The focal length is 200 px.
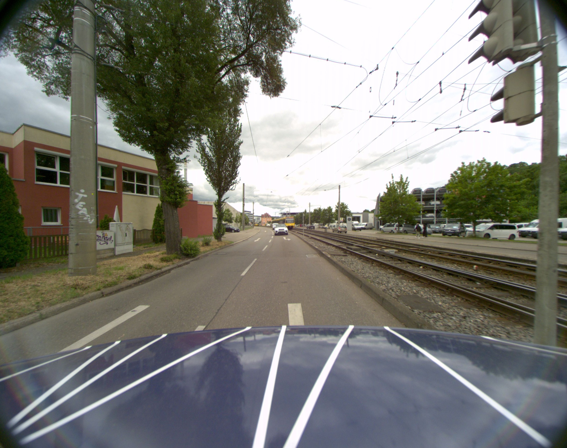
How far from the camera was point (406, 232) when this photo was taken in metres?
35.2

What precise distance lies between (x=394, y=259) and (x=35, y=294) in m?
11.2

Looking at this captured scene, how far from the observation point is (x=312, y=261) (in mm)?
9134

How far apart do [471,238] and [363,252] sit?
17.7 meters

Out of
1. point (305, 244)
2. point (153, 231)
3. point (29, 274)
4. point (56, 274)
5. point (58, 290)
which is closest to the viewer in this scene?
point (58, 290)

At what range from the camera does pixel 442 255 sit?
33.7 ft

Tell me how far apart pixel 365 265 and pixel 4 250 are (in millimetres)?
12220

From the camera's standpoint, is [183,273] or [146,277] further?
[183,273]

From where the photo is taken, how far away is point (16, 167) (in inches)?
470

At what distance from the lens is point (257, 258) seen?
10.0 meters

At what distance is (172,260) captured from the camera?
8.31 metres

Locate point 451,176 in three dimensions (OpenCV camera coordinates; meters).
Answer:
(19.16, -5.70, 22.82)

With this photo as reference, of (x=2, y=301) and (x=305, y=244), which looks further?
(x=305, y=244)

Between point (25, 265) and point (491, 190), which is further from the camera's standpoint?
point (491, 190)

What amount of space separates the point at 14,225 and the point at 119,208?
9.07 meters

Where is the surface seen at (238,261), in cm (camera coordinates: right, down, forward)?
(-219, 167, 940)

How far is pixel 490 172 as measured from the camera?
19.6 meters

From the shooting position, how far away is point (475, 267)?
7.19 metres

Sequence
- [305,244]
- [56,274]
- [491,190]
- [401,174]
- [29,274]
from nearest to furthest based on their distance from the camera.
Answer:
1. [56,274]
2. [29,274]
3. [305,244]
4. [491,190]
5. [401,174]

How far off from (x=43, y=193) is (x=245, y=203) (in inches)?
1422

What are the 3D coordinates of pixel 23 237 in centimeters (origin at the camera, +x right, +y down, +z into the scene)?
(-886, 40, 674)

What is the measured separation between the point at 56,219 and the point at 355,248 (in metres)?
20.2

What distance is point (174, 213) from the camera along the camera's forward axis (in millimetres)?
8781
